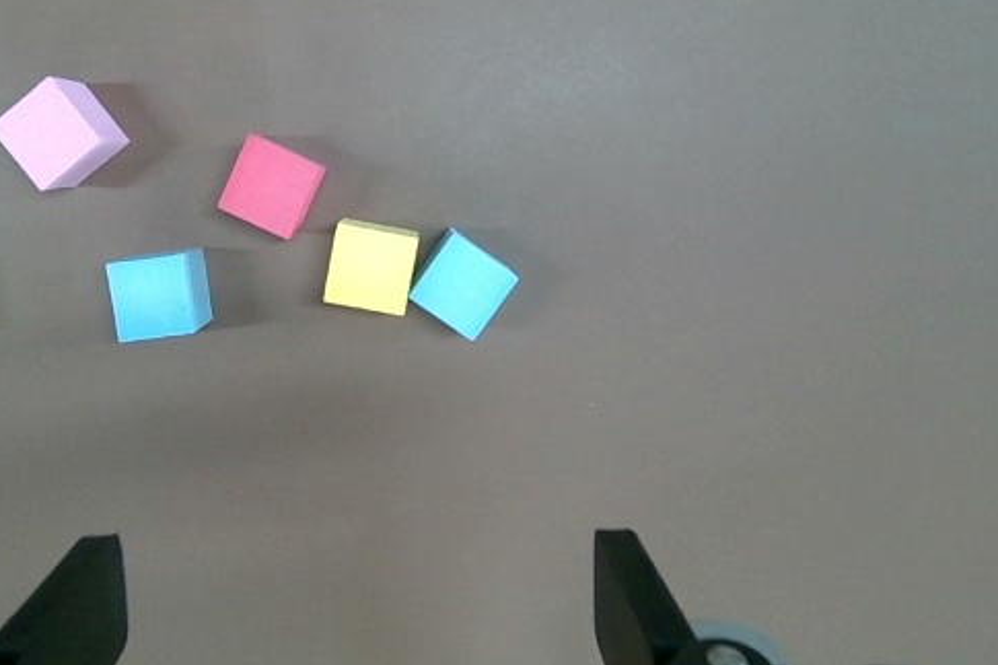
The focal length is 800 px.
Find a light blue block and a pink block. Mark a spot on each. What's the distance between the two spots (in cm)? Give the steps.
Light blue block: pixel (464, 285), depth ≈ 59.5 cm
Pink block: pixel (58, 130), depth ≈ 58.2 cm
Offset in the image plane ≈ 31.9 cm
Depth offset = 59.5 − 58.2 = 1.3 cm
Total distance = √(offset in the image plane² + depth offset²) = √(31.9² + 1.3²) = 31.9 cm
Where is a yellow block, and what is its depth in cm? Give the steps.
Location: (373, 258)
Opposite edges: (363, 309), (379, 224)
Size in the image = √((379 − 363)² + (309 − 224)²) = 86 px
True size ≈ 6.5 cm
Depth = focal length × true size ÷ size in the image = 800 × 6.5 ÷ 86 = 60.5 cm
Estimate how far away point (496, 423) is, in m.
0.67
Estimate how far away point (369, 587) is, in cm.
68.7
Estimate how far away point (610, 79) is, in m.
0.63
